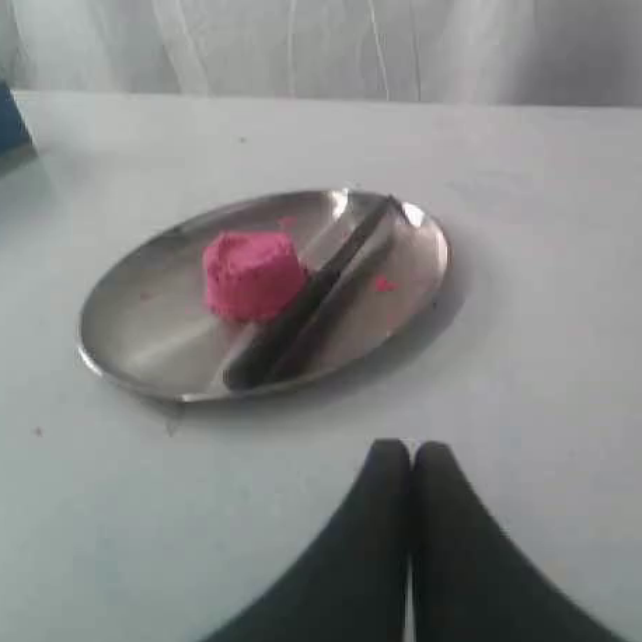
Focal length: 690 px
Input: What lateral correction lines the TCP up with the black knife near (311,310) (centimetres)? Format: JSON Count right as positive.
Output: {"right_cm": -5.9}
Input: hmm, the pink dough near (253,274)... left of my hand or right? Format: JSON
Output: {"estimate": "left"}
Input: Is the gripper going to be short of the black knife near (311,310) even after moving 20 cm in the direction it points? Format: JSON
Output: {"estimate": true}
